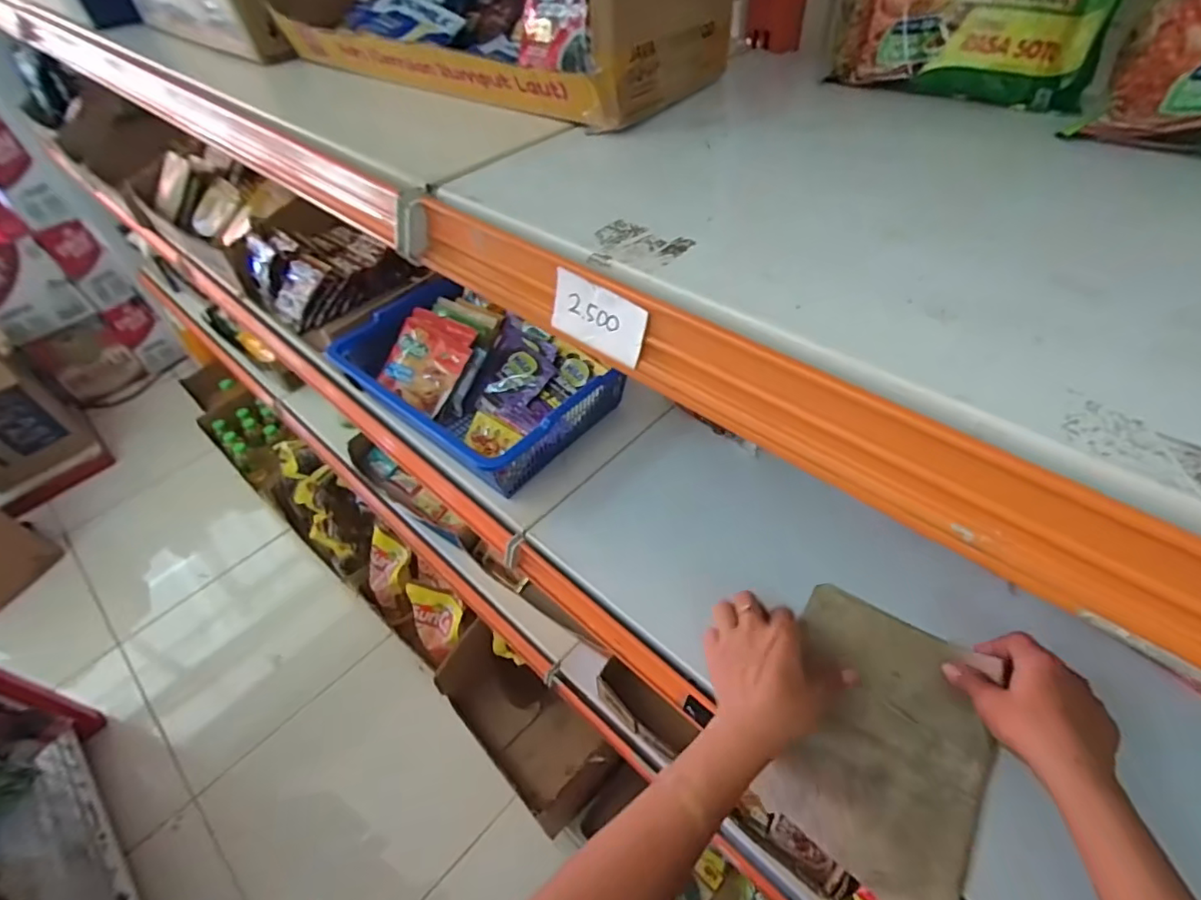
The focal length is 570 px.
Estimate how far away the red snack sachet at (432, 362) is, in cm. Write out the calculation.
Edge pixels: (449, 318), (407, 404)
Physical size ≈ 11.4 cm
Size in pixels = √((449 − 407)² + (404 − 318)²) = 96 px
Depth = focal length × physical size / size in pixels = 570 × 11.4 / 96 = 67.7 cm
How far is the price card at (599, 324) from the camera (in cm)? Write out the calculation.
Edge pixels: (554, 296), (643, 341)
Physical size ≈ 4.4 cm
Size in pixels = √((643 − 554)² + (341 − 296)²) = 100 px
Depth = focal length × physical size / size in pixels = 570 × 4.4 / 100 = 25.1 cm
